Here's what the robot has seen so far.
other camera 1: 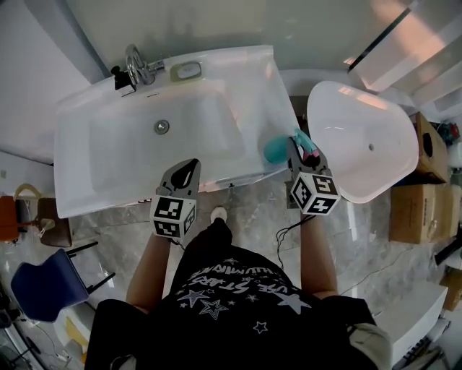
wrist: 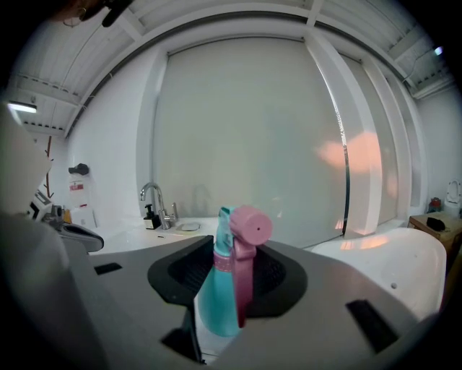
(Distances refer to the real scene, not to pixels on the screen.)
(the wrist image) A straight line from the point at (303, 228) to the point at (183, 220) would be 79.2 centimeters long.
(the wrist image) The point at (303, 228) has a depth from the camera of 65.9 centimeters.
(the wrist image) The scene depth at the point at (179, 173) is 71.7 centimeters.
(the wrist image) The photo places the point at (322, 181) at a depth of 63.6 centimeters.
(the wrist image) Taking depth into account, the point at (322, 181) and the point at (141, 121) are 138.9 centimeters apart.
